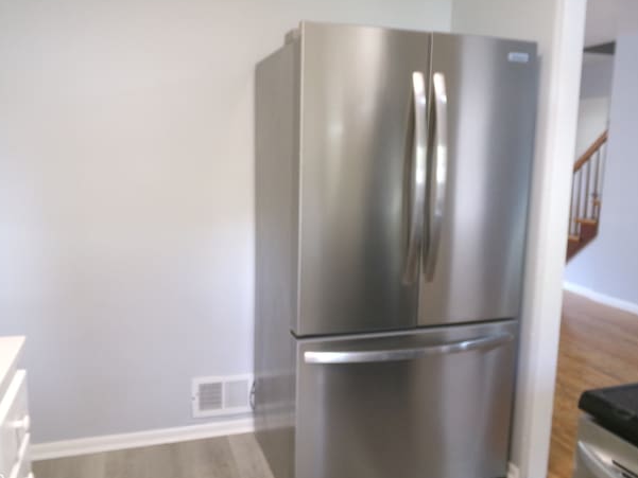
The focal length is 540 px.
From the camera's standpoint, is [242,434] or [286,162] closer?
[286,162]

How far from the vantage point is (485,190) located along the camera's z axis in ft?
6.95

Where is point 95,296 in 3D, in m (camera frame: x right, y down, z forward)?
(-1.02, 0.26, 2.44)

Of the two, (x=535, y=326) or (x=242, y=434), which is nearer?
(x=535, y=326)

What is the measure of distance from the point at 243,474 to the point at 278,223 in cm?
114

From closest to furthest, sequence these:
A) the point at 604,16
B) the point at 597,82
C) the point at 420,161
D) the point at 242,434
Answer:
the point at 420,161
the point at 242,434
the point at 604,16
the point at 597,82

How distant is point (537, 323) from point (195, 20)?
198 centimetres

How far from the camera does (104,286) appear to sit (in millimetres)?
2450

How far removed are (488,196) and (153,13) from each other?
64.3 inches

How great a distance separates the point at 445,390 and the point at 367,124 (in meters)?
1.09

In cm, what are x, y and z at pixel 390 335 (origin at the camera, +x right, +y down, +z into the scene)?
(27, 37, 206)

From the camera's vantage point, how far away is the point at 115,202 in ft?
7.94

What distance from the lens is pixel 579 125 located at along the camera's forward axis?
22.0ft

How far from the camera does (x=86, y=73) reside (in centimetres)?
231

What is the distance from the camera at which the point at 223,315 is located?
2650 mm

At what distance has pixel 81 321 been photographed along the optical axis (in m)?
2.44

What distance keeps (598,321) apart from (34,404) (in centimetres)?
446

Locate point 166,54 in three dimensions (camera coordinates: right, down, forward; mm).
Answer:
(-680, -822, 2393)

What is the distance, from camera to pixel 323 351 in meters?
1.96

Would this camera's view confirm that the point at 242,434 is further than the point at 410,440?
Yes

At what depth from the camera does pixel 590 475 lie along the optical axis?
111 cm

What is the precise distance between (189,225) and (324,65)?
3.54 feet

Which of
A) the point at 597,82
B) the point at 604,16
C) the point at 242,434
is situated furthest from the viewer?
the point at 597,82
